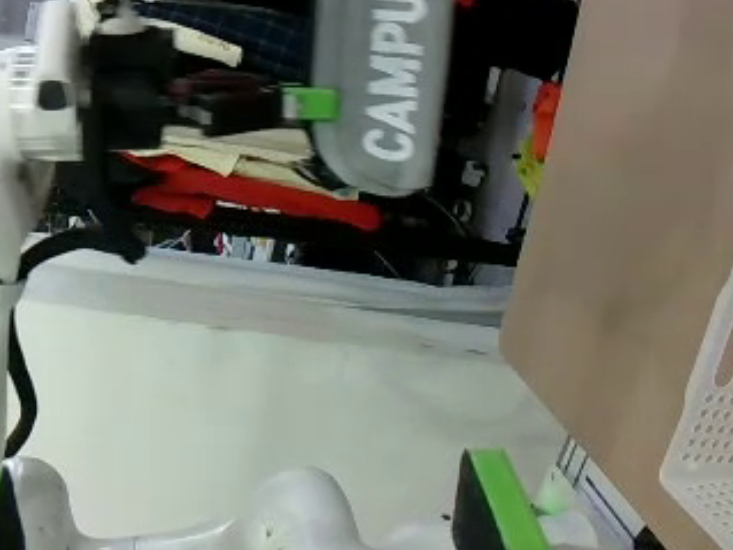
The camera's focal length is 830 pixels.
Tell me how far it is between point (237,185) and point (205,118). (Unit: m)
Answer:
about 1.40 meters
Distance of point (205,118) from the lens in m?
Answer:
about 0.56 meters
Estimate the camera's range to point (286,330). (Unit: m)
Answer:
about 1.90 meters
Range to point (396,33) in m?
Answer:
about 0.60 meters
What distance separates point (451,201) from the camera in m?
Answer:
about 3.11 meters
Please tell me the depth of point (237,185) as seen from the camera. (Unit: m)
Answer:
about 1.94 meters
